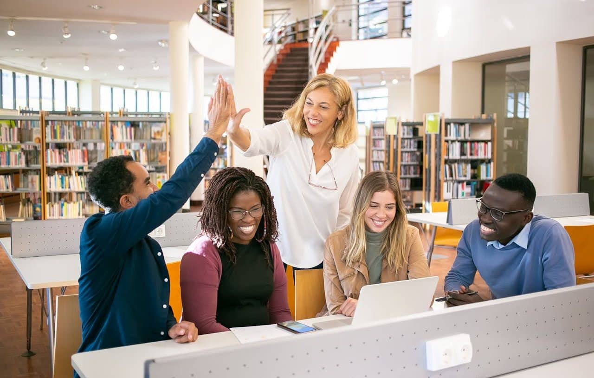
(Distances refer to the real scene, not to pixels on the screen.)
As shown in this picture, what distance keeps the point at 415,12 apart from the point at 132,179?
1222cm

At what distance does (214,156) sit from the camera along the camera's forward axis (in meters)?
2.02

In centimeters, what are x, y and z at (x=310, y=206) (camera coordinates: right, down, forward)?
(6, 8, 272)

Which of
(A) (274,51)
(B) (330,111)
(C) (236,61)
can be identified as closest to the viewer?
(B) (330,111)

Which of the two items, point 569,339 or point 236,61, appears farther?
point 236,61

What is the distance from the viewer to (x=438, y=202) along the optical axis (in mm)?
6285

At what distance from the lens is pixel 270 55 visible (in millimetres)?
15102

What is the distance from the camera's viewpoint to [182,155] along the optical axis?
34.0ft

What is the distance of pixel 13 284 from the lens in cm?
611

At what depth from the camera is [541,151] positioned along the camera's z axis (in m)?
9.13

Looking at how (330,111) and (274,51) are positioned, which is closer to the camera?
(330,111)

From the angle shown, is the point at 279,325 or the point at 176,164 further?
the point at 176,164

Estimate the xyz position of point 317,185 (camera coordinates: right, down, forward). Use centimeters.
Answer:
(10, -2, 271)

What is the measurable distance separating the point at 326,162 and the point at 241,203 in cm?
62

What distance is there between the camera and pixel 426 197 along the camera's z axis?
1045cm

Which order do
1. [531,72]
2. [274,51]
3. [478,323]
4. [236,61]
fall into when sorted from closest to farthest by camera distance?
[478,323]
[236,61]
[531,72]
[274,51]

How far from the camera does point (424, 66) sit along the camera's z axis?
41.0 ft

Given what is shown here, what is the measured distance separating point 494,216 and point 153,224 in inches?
51.6

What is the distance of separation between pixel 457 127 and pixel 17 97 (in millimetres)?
11933

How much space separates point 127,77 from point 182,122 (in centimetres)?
919

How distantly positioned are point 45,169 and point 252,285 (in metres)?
7.81

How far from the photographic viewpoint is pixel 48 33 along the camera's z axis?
37.3 ft

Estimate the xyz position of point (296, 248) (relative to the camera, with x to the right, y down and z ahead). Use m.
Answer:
(0.00, 0.28, 2.72)
